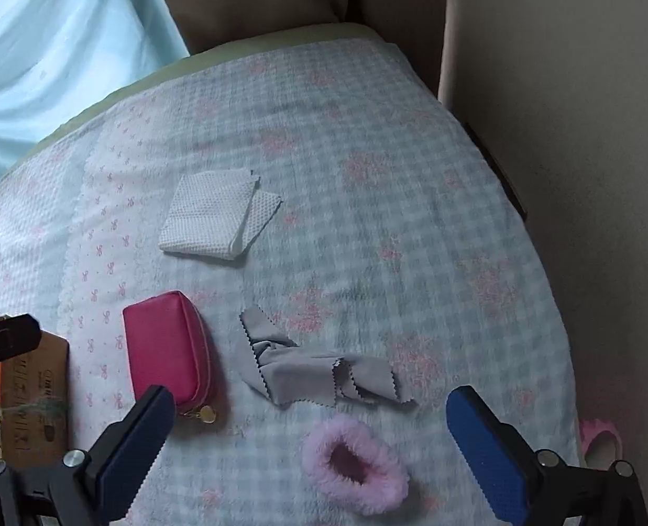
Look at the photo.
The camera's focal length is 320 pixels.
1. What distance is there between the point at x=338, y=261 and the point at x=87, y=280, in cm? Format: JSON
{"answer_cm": 30.5}
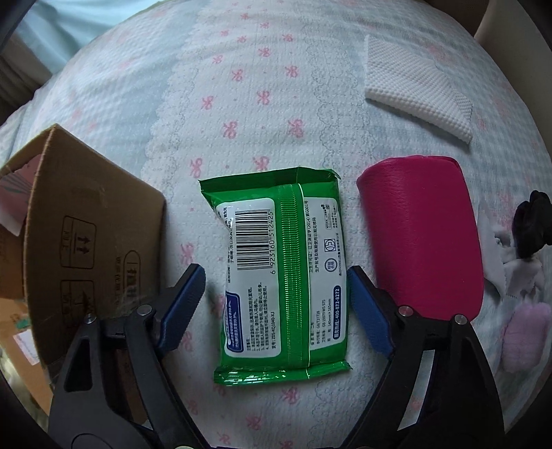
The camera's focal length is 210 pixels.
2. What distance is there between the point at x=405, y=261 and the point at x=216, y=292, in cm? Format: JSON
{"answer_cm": 10.5}
